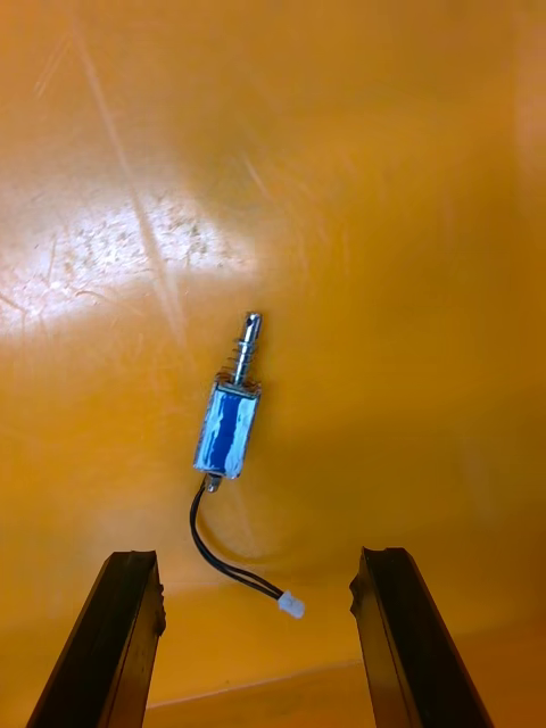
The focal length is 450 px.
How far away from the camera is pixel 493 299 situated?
14.5 centimetres

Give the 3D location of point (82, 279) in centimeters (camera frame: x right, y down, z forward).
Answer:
(-5.9, -2.4, 14.6)

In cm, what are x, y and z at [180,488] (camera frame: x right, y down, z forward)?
(-3.0, 4.9, 16.2)

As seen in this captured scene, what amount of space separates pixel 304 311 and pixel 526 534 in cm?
11.8

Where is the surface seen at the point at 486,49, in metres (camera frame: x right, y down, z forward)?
(0.066, -0.089, 0.129)

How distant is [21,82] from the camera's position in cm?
13.3

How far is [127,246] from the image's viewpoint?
0.469ft

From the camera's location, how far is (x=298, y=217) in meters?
0.140

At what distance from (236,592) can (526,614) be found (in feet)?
0.371

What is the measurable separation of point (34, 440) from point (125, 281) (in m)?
0.067

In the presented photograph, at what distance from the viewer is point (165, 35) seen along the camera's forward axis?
13.0 cm

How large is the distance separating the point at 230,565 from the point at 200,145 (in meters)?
0.148

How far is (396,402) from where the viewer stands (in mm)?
153

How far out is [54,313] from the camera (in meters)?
0.148

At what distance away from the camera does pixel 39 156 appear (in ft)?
0.450

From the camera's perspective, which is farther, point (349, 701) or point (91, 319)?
point (349, 701)

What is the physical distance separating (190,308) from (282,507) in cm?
7.9

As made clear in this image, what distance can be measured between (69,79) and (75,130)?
0.047ft

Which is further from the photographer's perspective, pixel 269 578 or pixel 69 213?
pixel 269 578

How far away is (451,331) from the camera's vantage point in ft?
0.484

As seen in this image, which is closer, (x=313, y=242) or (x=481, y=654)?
(x=313, y=242)
